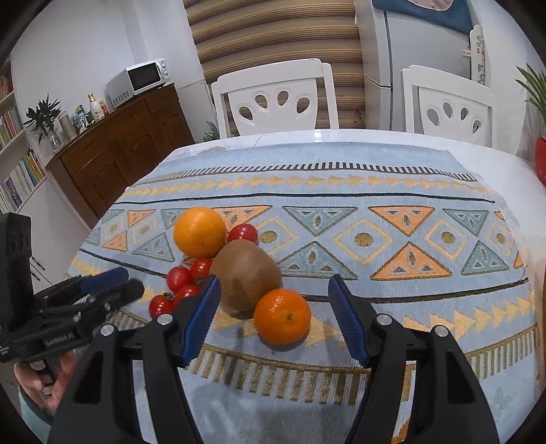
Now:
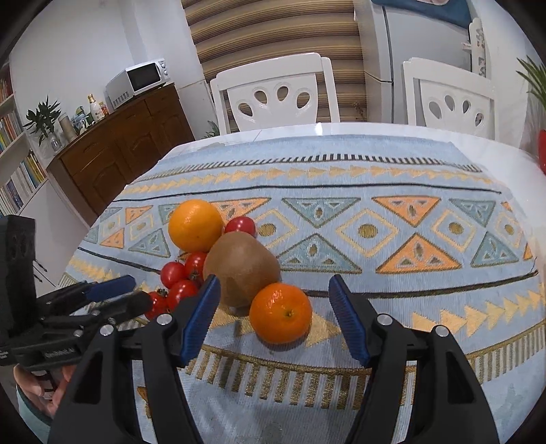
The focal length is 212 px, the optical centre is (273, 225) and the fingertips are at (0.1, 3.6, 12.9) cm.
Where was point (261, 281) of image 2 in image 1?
[263, 287]
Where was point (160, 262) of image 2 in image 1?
[165, 266]
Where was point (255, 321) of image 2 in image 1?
[259, 324]
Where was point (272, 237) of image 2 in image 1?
[273, 244]
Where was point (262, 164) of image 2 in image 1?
[263, 171]
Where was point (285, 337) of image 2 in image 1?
[287, 338]
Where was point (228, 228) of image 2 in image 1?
[231, 235]
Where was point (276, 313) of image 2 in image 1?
[278, 317]
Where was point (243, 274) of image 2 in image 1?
[247, 280]
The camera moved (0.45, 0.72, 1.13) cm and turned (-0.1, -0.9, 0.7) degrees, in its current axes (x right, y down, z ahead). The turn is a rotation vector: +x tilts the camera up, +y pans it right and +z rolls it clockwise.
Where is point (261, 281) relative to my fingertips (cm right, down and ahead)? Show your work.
In image 1: (263, 287)
Lens distortion: small
Corrected for the turn = (263, 287) rotated by (0.1, 0.9, -0.7) degrees = (267, 287)
Disparity in x = 267 - 261 = 6 px, too small to triangulate
Depth ≈ 14.4 cm
Right of the camera = (x - centre x) * depth / focal length = (261 - 273) * 14.4 / 212 = -0.8 cm
Down from the camera = (y - centre y) * depth / focal length = (281 - 225) * 14.4 / 212 = 3.8 cm
From the fingertips = (right, down, depth) - fingertips = (-0.8, 3.8, 14.4) - (0.1, 3.6, 12.9) = (-0.9, 0.2, 1.5) cm
Between the fingers? maybe
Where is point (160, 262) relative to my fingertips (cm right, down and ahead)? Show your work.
In image 1: (165, 266)
Lens distortion: significant, but it mostly cancels in the depth
Corrected for the turn = (165, 266) rotated by (0.1, 0.9, -0.7) degrees = (170, 267)
Disparity in x = 170 - 160 = 10 px
Pixels from centre = 170 - 273 = -103 px
Depth = (focal length * move right - pixels from centre * move ahead) / disparity = (212 * 0.45 - (-103) * 1.13) / 10 = (95.4 - (-116.39)) / 10 = 211.79 / 10 = 21.2 cm
Right of the camera ≈ -12.7 cm
Down from the camera ≈ 4.1 cm
From the fingertips = (right, down, depth) - fingertips = (-12.7, 4.1, 21.2) - (0.1, 3.6, 12.9) = (-12.8, 0.5, 8.3) cm
Between the fingers? no
